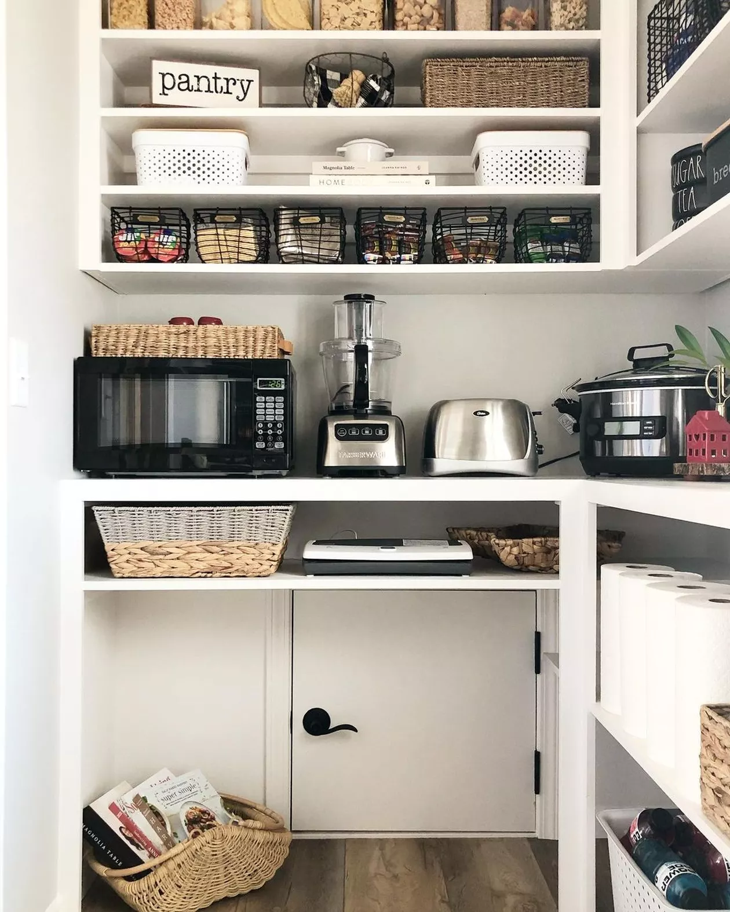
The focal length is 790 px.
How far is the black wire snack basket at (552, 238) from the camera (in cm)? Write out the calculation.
Endpoints: (512, 235), (592, 235)
Actual span ≈ 19.1 cm
Span in pixels = 592 − 512 = 80 px
Distance from the camera = focal length × actual span ÷ span in pixels = 790 × 19.1 ÷ 80 = 188.6 cm
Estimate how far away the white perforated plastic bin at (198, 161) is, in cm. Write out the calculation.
Endpoints: (134, 157), (249, 157)
Actual span ≈ 26.9 cm
Span in pixels = 249 − 134 = 115 px
Distance from the camera = focal length × actual span ÷ span in pixels = 790 × 26.9 ÷ 115 = 184.8 cm
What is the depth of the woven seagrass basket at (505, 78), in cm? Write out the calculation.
Endpoints: (421, 81), (589, 81)
Actual span ≈ 39.5 cm
Span in pixels = 589 − 421 = 168 px
Distance from the camera = focal length × actual span ÷ span in pixels = 790 × 39.5 ÷ 168 = 185.7 cm
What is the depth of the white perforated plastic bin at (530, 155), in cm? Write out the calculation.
Endpoints: (471, 158), (587, 158)
Actual span ≈ 27.1 cm
Span in pixels = 587 − 471 = 116 px
Distance from the camera = focal length × actual span ÷ span in pixels = 790 × 27.1 ÷ 116 = 184.6 cm
